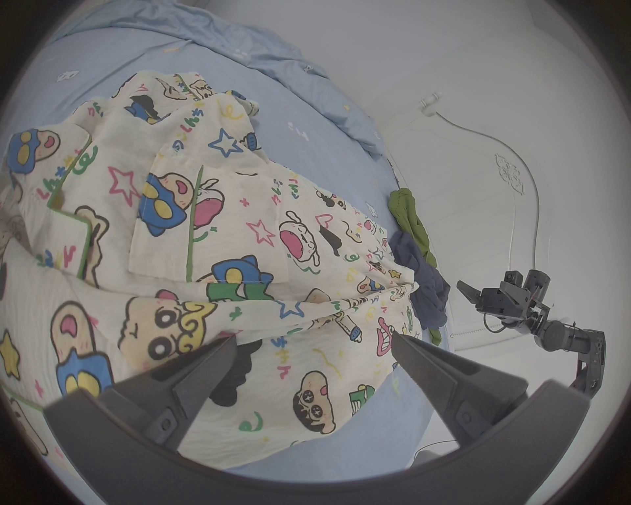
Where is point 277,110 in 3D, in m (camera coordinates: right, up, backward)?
(-0.070, 0.266, -0.257)

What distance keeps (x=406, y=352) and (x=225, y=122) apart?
202mm

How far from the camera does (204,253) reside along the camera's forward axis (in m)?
0.108

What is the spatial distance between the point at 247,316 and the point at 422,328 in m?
0.465

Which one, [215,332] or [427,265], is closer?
[215,332]

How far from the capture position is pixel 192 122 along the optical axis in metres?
0.099

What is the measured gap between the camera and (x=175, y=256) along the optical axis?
0.093 m

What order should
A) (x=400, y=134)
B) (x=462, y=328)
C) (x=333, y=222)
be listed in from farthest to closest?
(x=400, y=134), (x=462, y=328), (x=333, y=222)

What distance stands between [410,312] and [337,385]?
0.224 meters

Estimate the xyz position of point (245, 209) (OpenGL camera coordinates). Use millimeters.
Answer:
(-57, 35, -133)

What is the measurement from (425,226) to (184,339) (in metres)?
0.959

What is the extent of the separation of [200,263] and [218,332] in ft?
0.169

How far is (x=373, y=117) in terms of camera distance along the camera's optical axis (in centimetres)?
114.5

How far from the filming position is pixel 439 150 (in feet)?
2.340

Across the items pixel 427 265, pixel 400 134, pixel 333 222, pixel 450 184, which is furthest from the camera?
pixel 400 134

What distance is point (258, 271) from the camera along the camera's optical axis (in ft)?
0.420

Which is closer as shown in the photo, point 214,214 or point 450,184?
point 214,214

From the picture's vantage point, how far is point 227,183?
0.417 feet

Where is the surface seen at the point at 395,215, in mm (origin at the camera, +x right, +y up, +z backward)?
(246, 114, -487)

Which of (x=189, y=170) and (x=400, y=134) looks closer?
(x=189, y=170)

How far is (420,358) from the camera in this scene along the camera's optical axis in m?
0.063

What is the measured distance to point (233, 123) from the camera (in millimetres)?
112

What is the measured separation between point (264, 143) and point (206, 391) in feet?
0.835
